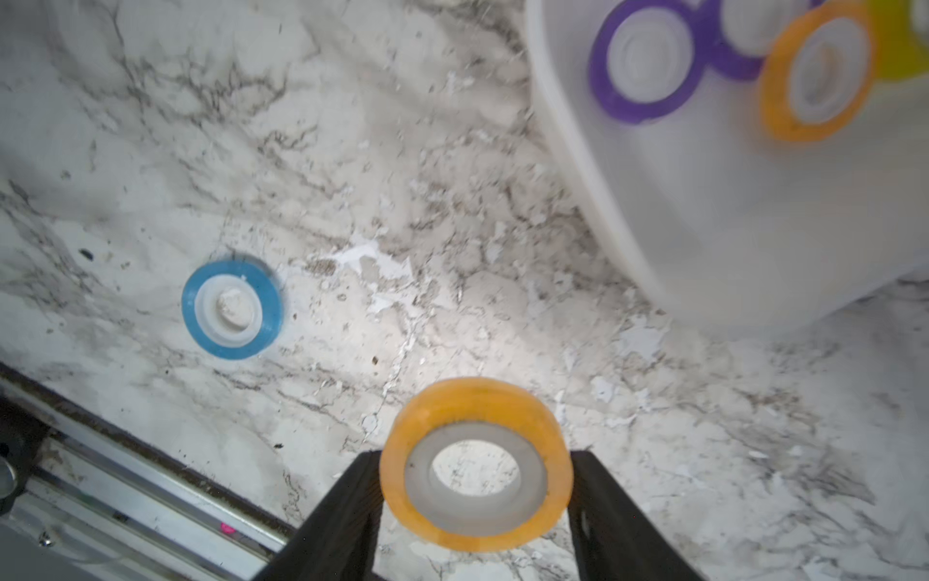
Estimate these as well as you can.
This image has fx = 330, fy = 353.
Q1. Quick check: the blue tape roll at (194,312) wider than 0.97 inches? Yes or no?
A1. yes

Q2. What's the camera's distance to the translucent orange tape roll at (471,403) (inches)? Number only.
A2. 3.1

Q3. Along the viewing direction, how far away is the shallow white plastic storage box at (703,226) (inches)? Number only.
A3. 6.8

